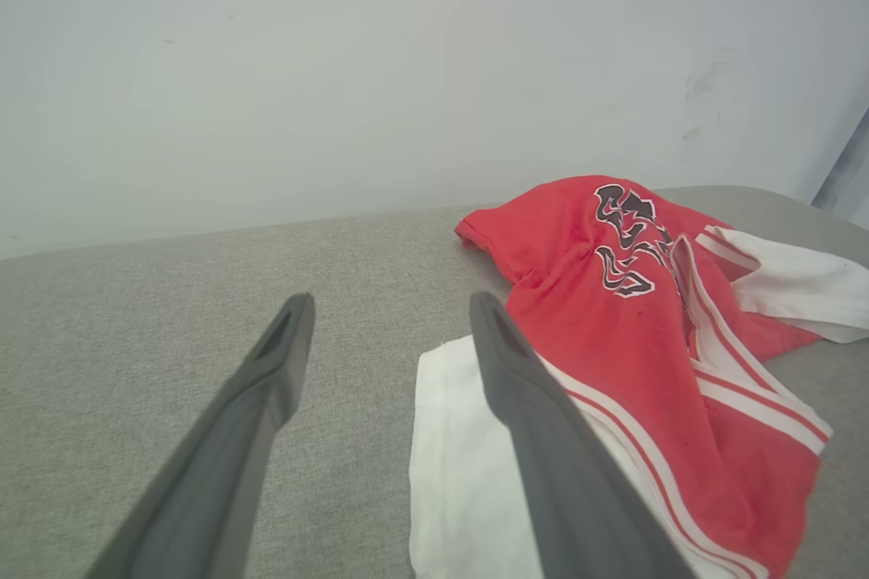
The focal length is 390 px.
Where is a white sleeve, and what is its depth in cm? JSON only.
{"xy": [807, 288], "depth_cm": 25.8}
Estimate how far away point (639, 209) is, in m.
0.341
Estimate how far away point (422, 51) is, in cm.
51.9
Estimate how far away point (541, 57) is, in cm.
56.5
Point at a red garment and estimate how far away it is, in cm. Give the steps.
Position in the image: (621, 306)
Edges: (557, 182), (803, 514)
Apparent span = sqrt((803 - 557)**2 + (514 - 182)**2) = 413 px
Physical span ~ 27.8 cm
Depth = focal length * physical span / apparent span = 390 * 27.8 / 413 = 26.3 cm
